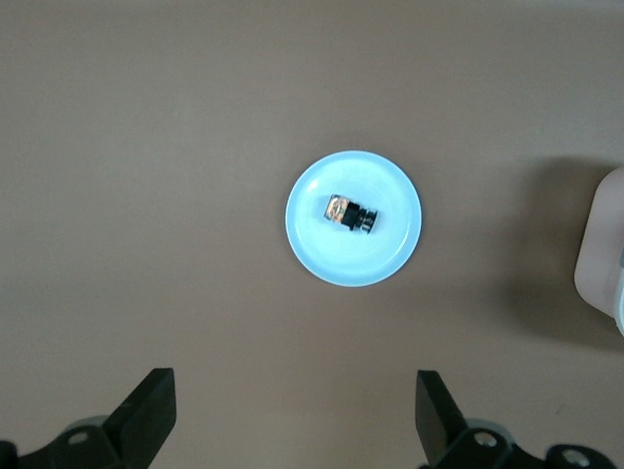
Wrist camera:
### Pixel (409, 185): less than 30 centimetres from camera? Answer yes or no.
No.

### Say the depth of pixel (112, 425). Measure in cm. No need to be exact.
12

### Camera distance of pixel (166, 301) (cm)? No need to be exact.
62

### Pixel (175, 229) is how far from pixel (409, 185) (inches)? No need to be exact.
13

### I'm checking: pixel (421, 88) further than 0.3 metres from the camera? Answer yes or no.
Yes.

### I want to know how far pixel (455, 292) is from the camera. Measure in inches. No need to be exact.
23

